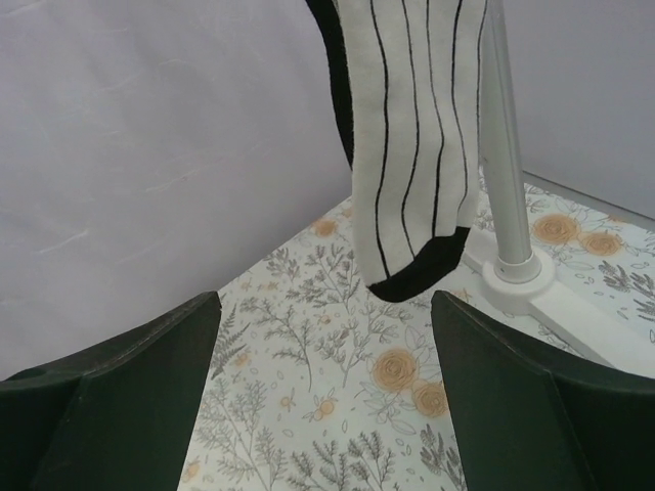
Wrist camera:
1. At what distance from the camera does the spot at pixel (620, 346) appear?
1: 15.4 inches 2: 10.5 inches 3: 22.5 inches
2
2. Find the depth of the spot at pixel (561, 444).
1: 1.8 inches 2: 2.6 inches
2
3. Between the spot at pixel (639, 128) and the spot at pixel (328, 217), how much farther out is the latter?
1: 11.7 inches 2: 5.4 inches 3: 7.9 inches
3
